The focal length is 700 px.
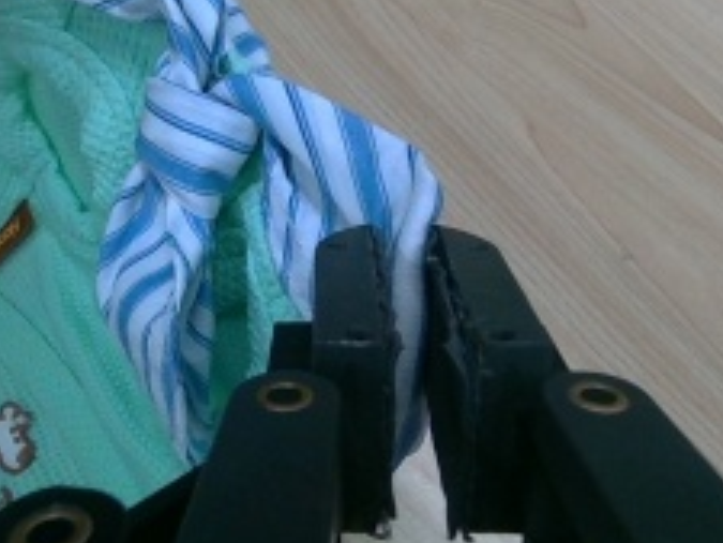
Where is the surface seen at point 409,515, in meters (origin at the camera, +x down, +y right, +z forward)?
(0.069, 0.014, 0.202)

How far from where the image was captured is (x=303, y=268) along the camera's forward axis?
9.4cm

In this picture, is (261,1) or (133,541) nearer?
(133,541)

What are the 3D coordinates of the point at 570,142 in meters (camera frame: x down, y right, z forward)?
(-0.046, 0.074, 0.247)

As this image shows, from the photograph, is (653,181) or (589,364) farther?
(653,181)

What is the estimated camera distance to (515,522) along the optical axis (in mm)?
79

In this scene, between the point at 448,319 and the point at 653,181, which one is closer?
the point at 448,319

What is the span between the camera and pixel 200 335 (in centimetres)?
10.5

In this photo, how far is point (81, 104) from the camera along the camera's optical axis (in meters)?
0.13

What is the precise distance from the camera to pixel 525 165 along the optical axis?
243 mm

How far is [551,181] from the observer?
0.24 meters

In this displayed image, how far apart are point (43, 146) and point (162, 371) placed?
0.336ft

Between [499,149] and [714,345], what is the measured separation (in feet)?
0.31

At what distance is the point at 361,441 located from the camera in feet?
0.25

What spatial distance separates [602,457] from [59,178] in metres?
0.15

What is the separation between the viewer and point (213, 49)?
9.7 cm
